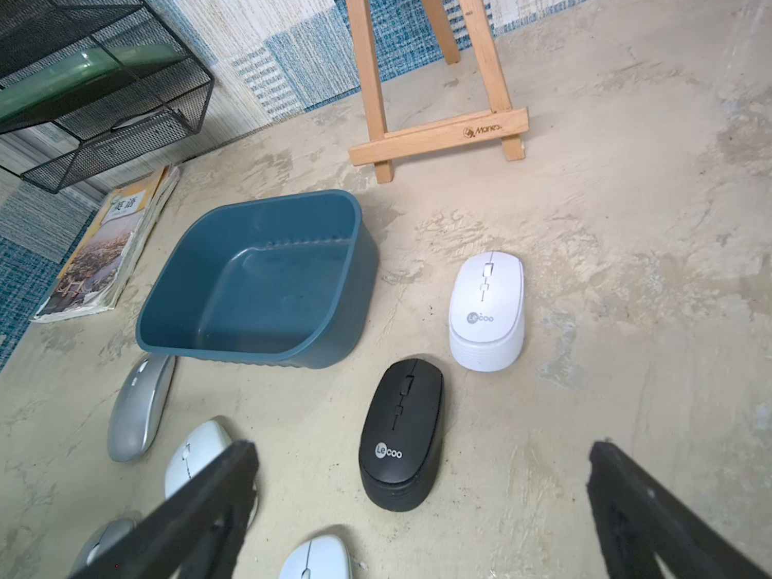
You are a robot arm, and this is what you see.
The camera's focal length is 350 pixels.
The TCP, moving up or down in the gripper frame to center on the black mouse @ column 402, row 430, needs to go 122 millimeters down.
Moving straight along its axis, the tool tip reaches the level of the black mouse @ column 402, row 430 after 112 millimeters.
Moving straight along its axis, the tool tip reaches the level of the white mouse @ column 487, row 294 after 182 millimeters.
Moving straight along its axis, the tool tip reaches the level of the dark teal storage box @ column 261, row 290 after 292 millimeters.
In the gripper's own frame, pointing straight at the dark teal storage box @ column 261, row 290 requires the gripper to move down.
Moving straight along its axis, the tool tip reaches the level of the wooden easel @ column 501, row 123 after 292 millimeters.
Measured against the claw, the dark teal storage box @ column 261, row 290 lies left.
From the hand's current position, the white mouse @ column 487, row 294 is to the right.
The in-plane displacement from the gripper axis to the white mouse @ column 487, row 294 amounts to 51 millimeters right and 57 millimeters down.
